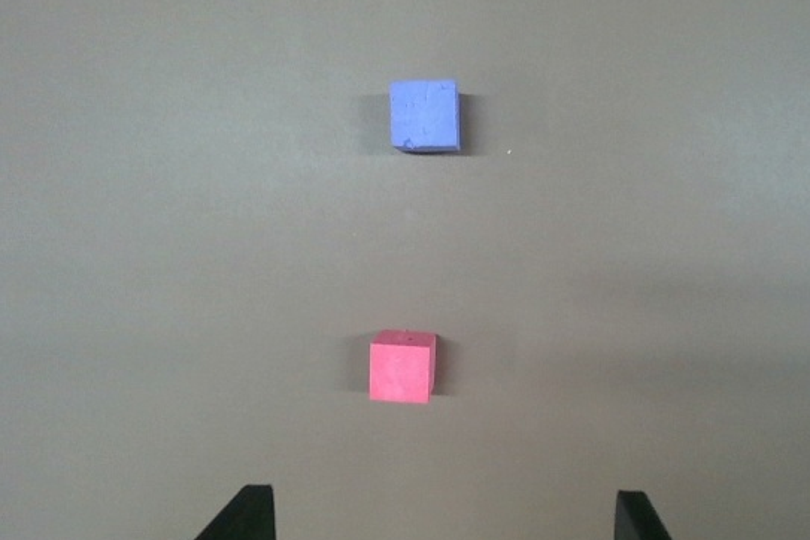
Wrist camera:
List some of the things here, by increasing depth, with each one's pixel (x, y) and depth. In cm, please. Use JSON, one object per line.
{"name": "blue cube", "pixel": [424, 114], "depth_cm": 53.2}
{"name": "pink cube", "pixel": [402, 363], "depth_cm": 57.4}

